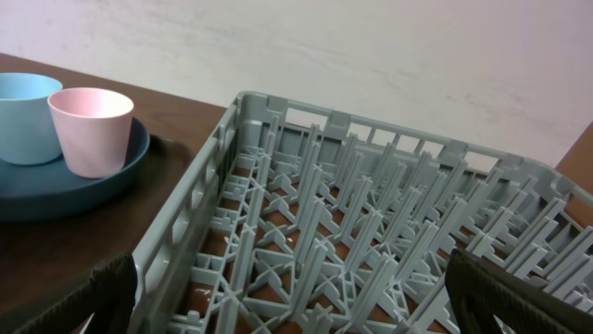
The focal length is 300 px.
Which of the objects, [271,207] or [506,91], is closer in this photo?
[271,207]

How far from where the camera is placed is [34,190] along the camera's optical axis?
12.03 inches

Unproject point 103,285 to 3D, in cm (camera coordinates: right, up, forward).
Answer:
(-4.6, -2.9, 7.3)

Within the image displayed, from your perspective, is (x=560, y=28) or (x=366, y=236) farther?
(x=560, y=28)

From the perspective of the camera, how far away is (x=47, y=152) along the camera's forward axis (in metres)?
0.33

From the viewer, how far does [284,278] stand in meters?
0.28

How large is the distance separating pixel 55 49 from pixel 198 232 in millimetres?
573

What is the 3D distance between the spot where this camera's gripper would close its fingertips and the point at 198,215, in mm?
179

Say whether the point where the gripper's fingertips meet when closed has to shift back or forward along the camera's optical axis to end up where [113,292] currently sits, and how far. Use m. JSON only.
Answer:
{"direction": "back", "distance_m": 0.020}

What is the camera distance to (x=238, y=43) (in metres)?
0.56

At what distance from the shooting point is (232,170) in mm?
379

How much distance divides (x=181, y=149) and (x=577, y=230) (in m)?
0.56

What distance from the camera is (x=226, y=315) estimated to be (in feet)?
0.73

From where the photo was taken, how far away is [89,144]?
31.1cm

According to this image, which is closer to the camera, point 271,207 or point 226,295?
point 226,295

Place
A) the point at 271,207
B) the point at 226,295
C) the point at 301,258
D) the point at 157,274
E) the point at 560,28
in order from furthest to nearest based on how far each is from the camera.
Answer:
the point at 560,28 > the point at 271,207 > the point at 301,258 > the point at 226,295 > the point at 157,274

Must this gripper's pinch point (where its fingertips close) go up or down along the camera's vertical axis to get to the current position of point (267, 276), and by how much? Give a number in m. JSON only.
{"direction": "down", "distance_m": 0.066}

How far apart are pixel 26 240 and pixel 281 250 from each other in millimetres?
226

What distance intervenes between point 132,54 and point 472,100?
66.6 centimetres

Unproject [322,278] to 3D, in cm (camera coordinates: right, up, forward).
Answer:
(2.7, -10.4, 27.7)

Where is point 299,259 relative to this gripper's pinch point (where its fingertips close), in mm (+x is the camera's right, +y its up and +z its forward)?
(6, -56, 197)

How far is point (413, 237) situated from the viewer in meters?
0.36

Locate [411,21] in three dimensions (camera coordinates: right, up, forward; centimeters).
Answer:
(20.5, 25.0, 51.9)

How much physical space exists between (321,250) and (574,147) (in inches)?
26.08

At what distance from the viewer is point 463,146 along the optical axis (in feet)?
1.49

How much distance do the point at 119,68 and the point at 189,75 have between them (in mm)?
140

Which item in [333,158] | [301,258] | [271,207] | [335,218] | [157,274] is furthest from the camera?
[333,158]
